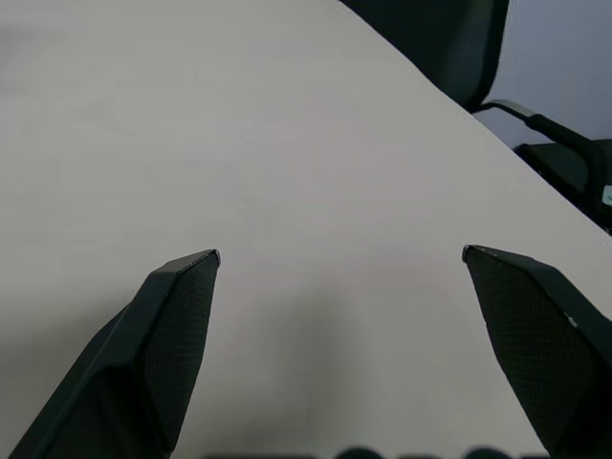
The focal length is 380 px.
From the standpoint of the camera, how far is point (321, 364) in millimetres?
120

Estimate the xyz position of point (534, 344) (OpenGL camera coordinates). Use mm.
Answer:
(45, -22, -72)

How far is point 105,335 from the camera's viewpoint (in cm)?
6.4

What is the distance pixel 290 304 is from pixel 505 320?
0.071 meters

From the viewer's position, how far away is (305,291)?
13.9cm

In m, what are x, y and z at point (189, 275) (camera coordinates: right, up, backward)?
(-0.024, -0.010, -0.080)

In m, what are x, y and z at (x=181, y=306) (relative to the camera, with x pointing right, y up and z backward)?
(-0.024, -0.015, -0.075)

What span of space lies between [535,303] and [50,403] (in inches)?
3.35

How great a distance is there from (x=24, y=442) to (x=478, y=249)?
0.326ft

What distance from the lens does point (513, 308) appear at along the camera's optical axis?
80mm

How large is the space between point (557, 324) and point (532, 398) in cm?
1.8

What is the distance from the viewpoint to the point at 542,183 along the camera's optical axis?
250 millimetres

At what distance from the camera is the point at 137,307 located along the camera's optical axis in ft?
0.220

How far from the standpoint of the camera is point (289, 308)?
5.22 inches

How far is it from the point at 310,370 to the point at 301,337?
0.47 inches

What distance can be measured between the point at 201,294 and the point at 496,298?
69mm

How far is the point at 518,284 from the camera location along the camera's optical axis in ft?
0.255

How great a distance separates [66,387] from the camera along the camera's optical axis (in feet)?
0.184
